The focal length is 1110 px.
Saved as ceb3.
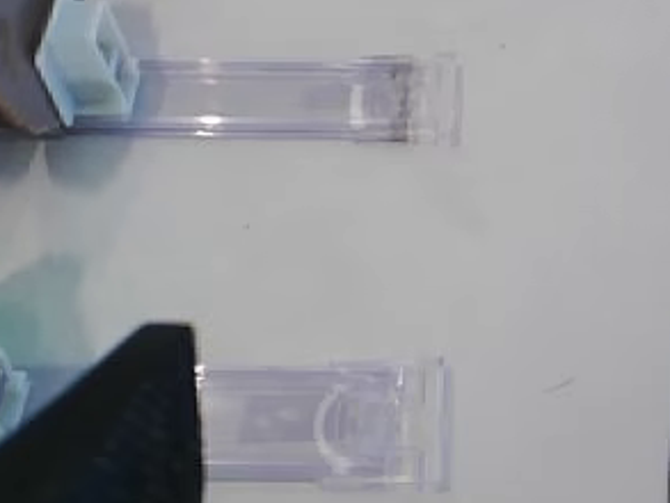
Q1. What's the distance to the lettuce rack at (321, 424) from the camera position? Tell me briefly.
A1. It's about 34 cm away.

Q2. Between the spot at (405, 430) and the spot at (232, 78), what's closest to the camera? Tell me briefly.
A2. The spot at (405, 430), it seems.

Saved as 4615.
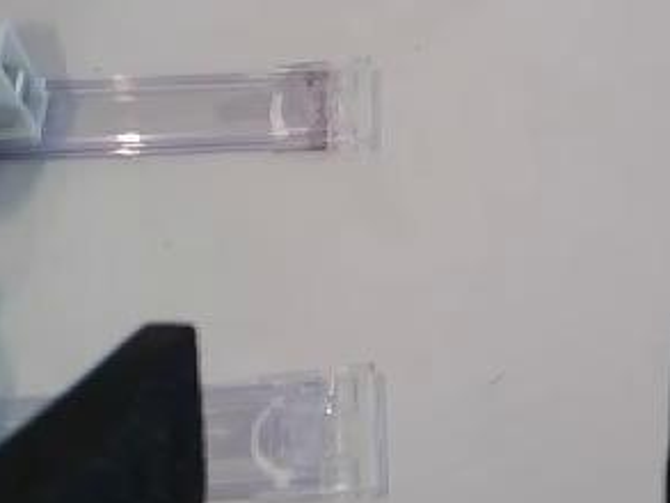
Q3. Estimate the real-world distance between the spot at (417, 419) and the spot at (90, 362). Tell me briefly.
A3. Just about 10 cm.

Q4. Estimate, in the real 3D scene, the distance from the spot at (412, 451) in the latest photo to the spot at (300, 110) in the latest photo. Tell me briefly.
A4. About 14 cm.

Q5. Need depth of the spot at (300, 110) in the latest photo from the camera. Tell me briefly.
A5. 41 cm or so.

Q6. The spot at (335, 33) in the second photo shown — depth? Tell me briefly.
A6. About 43 cm from the camera.

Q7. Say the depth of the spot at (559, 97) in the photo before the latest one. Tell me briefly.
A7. Roughly 40 cm.

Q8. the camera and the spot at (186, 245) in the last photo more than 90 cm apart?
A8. No.

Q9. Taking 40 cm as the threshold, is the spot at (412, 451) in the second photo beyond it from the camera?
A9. No.

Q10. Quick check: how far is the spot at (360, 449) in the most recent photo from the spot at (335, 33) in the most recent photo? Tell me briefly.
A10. roughly 17 cm

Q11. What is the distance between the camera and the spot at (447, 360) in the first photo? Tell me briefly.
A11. Its depth is about 35 cm.

